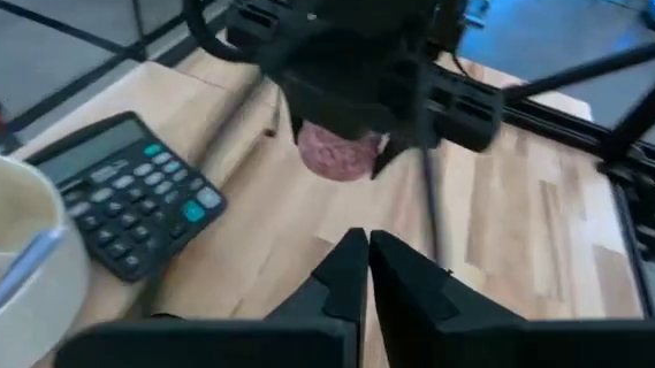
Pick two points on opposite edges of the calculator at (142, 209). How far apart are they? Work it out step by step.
Actual span ≈ 15.4 cm
Endpoints: (73, 133), (180, 251)
Span in the image = √((180 - 73)² + (251 - 133)²) = 159 px
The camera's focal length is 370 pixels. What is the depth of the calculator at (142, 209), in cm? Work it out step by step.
Distance = focal length · actual span / span in the image = 370 · 15.4 / 159 = 35.8 cm
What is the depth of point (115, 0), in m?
2.295
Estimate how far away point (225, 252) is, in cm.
41.7
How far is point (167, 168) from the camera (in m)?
0.374
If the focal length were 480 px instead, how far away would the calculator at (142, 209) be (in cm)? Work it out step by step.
Distance = focal length · actual span / span in the image = 480 · 15.4 / 159 = 46.5 cm
